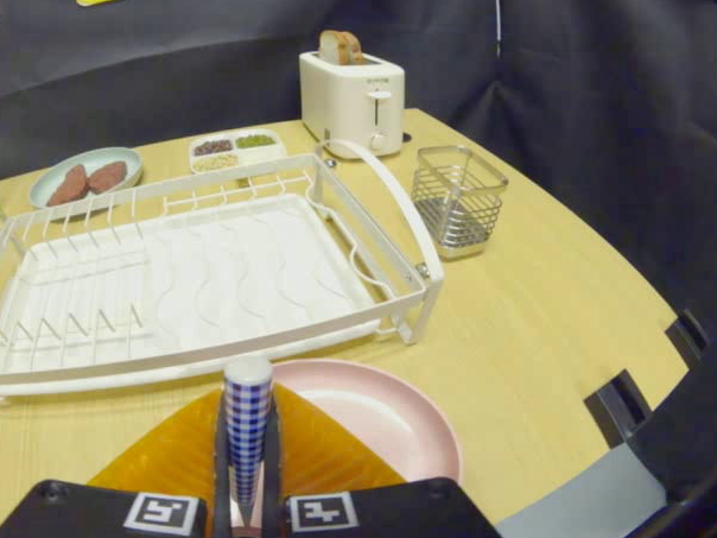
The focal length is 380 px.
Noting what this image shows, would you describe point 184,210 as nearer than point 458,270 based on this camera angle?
No

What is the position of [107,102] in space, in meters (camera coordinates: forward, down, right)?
(0.555, -0.374, -0.465)

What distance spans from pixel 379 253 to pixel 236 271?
0.474ft

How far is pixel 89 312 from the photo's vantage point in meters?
0.289

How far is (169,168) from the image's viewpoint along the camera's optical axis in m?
0.543

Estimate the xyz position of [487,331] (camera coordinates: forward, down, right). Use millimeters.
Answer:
(327, 64, 119)

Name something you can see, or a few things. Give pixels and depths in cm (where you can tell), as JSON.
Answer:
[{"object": "white dish rack", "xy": [179, 280], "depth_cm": 33.6}, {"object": "spoon", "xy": [247, 410]}]

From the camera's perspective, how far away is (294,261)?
37.6 centimetres

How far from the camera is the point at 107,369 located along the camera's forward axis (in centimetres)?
20.8

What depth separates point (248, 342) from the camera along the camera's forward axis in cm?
24.2

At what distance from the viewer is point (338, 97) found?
0.496m

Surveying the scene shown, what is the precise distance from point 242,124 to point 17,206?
0.493m

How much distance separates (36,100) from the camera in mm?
467

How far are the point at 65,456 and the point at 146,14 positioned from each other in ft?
2.623

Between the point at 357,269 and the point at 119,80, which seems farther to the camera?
the point at 119,80

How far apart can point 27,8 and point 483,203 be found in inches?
33.78

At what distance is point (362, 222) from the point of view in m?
0.351

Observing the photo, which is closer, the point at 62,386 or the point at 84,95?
the point at 62,386
